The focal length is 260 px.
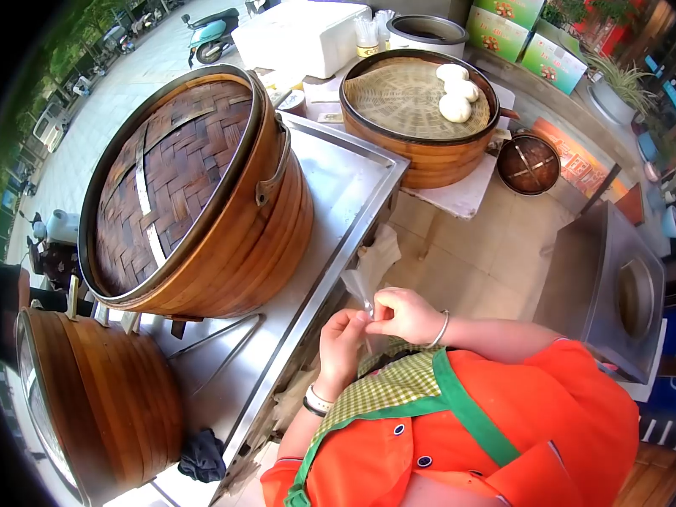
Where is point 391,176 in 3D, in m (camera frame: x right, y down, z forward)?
(0.108, -0.161, 0.516)

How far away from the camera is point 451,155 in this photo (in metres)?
0.516

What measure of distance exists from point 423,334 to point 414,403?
0.131 m

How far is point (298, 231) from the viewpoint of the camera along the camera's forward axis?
0.451 meters

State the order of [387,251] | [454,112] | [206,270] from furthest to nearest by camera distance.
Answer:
[387,251] > [454,112] > [206,270]

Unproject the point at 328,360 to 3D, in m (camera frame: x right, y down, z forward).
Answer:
(-0.016, 0.148, 0.340)

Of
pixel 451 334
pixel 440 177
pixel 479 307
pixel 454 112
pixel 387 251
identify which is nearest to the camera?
pixel 451 334

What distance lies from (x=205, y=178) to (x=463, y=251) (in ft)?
4.397

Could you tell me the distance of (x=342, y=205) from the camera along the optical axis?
541mm

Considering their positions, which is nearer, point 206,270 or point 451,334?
point 206,270

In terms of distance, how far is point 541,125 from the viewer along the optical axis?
990 mm

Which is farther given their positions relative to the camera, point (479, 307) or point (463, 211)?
point (479, 307)

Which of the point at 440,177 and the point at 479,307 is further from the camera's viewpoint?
the point at 479,307

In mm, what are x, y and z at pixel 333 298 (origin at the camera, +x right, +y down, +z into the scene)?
(-13, 110, 626)

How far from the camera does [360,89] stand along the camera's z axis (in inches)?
22.78

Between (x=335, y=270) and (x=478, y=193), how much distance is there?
454 mm

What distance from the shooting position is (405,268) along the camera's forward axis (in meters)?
1.326

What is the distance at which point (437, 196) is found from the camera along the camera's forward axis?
25.04 inches

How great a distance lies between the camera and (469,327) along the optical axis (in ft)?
1.002

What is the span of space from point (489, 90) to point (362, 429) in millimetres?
795

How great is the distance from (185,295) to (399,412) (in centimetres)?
26.7

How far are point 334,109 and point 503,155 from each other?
3.526 ft

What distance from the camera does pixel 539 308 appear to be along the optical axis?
2.967ft
